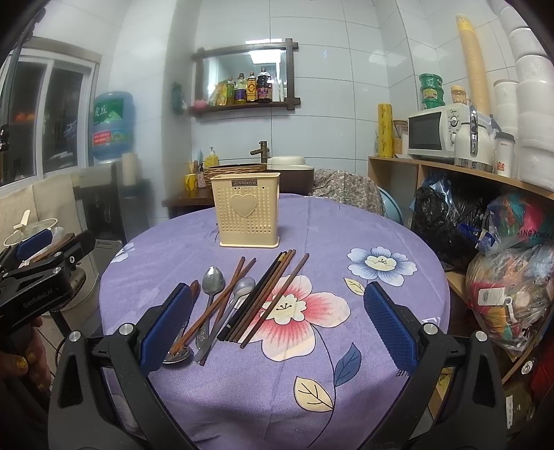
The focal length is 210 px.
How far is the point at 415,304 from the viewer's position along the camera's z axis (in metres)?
0.250

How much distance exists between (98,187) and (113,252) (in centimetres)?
36.2

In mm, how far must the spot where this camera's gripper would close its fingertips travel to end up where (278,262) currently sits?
258

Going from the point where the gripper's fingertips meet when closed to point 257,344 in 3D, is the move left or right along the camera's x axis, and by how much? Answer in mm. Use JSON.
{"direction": "left", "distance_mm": 24}

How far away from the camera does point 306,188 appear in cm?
101.9

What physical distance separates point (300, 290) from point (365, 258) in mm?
164

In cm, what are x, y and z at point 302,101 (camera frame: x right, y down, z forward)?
(16.9, -82.8, 128.0)

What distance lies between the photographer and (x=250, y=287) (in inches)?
12.52

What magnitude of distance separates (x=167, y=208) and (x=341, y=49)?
163.1 cm

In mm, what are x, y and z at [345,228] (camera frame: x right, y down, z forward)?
(179, 14, 548)

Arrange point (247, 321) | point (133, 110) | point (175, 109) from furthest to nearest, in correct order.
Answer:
point (175, 109)
point (133, 110)
point (247, 321)

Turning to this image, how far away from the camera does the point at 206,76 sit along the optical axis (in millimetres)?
1232

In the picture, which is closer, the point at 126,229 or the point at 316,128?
the point at 126,229

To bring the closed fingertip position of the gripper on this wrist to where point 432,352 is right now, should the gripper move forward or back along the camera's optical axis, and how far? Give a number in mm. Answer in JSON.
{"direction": "back", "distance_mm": 82}

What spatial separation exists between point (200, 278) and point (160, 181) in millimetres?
970

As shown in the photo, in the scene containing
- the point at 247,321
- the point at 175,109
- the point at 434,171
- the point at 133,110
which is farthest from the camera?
the point at 175,109

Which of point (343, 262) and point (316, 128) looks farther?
point (316, 128)

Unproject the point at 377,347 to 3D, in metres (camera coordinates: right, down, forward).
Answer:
(0.113, 0.141, 0.192)

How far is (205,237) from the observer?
1.680ft

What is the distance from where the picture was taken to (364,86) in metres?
1.212

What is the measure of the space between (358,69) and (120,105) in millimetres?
1559

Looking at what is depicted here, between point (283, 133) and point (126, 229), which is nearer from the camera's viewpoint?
point (126, 229)

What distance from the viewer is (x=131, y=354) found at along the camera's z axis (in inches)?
1.86

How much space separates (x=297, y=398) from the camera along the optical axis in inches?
5.63

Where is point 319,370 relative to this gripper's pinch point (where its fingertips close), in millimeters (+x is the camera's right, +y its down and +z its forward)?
(41, 111, 45)

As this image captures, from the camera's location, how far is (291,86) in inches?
48.25

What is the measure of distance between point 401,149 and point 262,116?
92.6 cm
